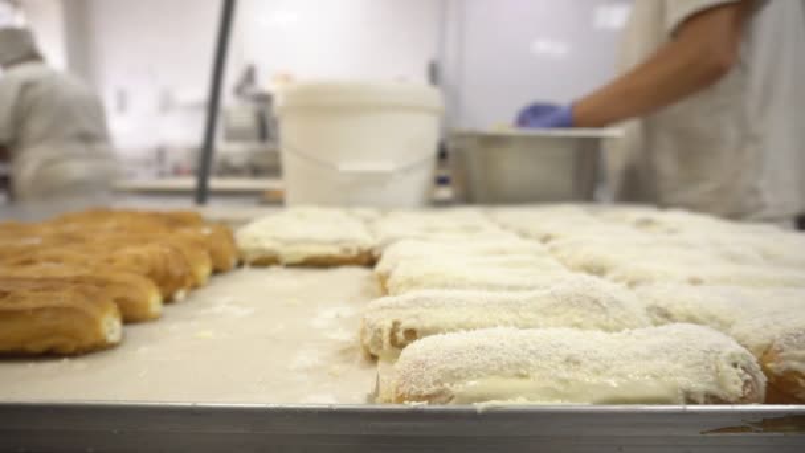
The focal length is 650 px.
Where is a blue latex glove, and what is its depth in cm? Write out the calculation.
Position in the image: (546, 115)
Endpoints: (518, 117), (572, 115)
Size in pixels = sqrt((572 - 518)^2 + (117 - 115)^2) = 54 px
Physical size ≈ 9.8 cm
Depth = focal length * physical size / size in pixels = 650 * 9.8 / 54 = 118.0 cm
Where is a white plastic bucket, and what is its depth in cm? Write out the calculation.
Position in the image: (359, 143)
Endpoints: (281, 143), (437, 143)
Size in pixels = 437 - 281 = 156 px
Physical size ≈ 23.5 cm
Depth = focal length * physical size / size in pixels = 650 * 23.5 / 156 = 97.9 cm
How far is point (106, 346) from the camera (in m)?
0.53
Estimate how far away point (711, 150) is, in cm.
102.6
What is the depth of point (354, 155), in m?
0.97
